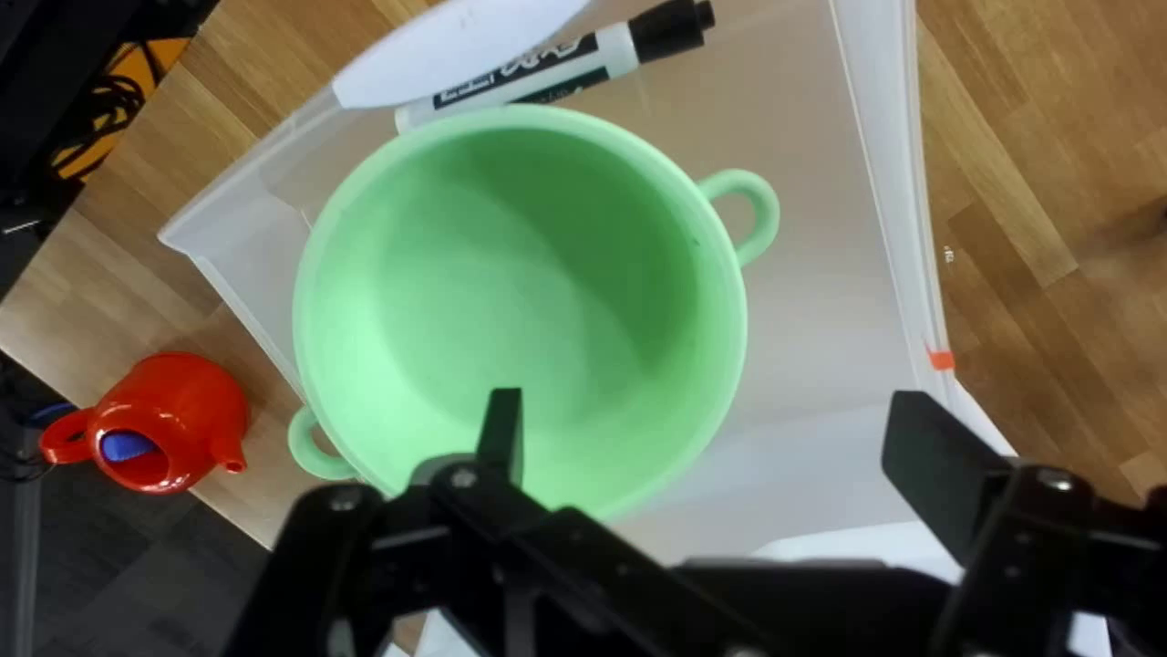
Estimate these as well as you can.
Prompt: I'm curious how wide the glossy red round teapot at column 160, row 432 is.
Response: 10.2 cm.

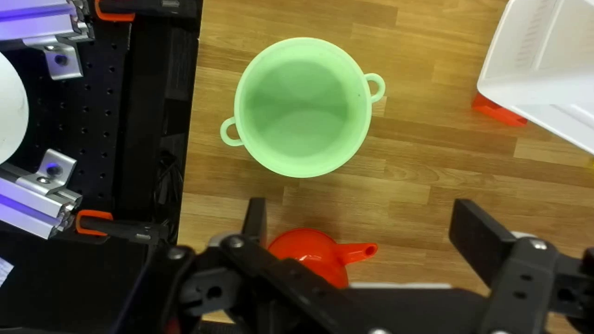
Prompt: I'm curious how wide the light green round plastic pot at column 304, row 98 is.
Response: 15.3 cm.

